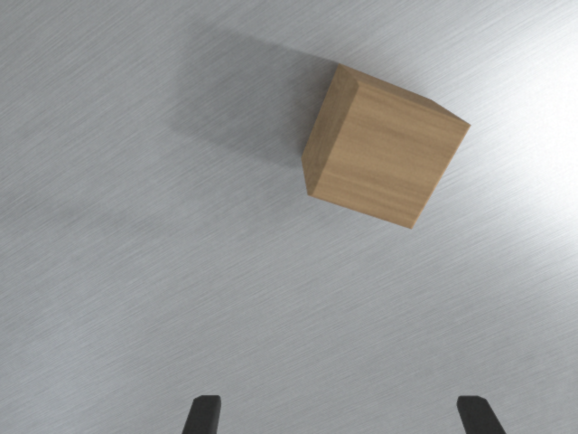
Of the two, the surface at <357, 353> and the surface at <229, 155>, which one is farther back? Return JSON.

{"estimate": "surface at <357, 353>"}

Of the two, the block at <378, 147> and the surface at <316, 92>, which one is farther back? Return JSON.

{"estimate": "surface at <316, 92>"}

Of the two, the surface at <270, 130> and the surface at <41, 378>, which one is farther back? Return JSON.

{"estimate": "surface at <41, 378>"}

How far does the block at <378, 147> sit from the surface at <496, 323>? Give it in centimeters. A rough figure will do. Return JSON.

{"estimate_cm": 12}

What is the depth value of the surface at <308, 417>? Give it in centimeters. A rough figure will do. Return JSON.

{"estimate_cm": 21}

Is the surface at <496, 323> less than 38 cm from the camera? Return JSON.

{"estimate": true}

